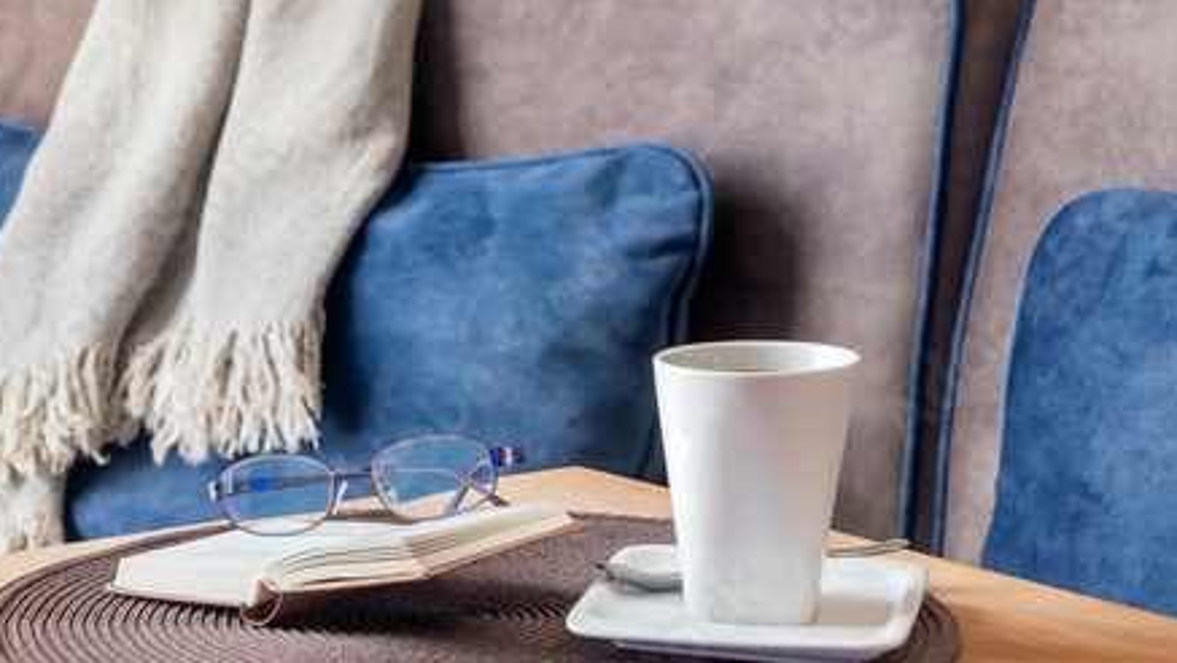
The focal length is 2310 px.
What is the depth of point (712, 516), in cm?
85.1
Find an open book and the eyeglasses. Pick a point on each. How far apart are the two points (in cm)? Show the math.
Open book: at (329, 561), depth ~ 89.3 cm
Eyeglasses: at (389, 472), depth ~ 104.4 cm
Gap in the image plane ~ 3.2 cm
Depth gap = 104.4 - 89.3 = 15.1 cm
Total distance = sqrt(gap in the image plane**2 + depth gap**2) = sqrt(3.2**2 + 15.1**2) = 15.4 cm
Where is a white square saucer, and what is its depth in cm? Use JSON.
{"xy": [822, 642], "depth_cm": 83.1}
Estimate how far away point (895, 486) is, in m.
1.41
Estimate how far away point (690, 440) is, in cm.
84.9
